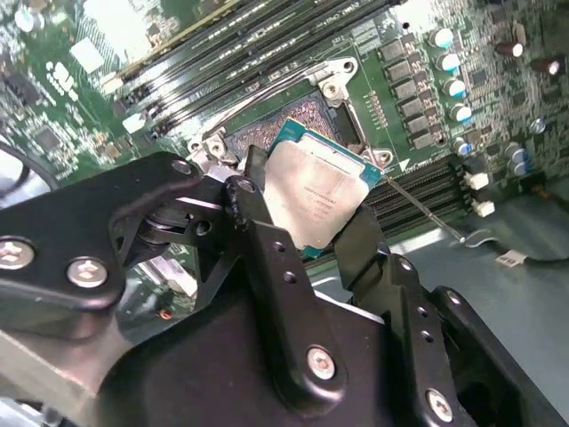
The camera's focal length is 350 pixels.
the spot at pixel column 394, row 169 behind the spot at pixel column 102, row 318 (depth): 14.9 centimetres
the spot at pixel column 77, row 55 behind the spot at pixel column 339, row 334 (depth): 9.6 centimetres
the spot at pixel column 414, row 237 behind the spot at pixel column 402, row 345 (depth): 15.3 centimetres
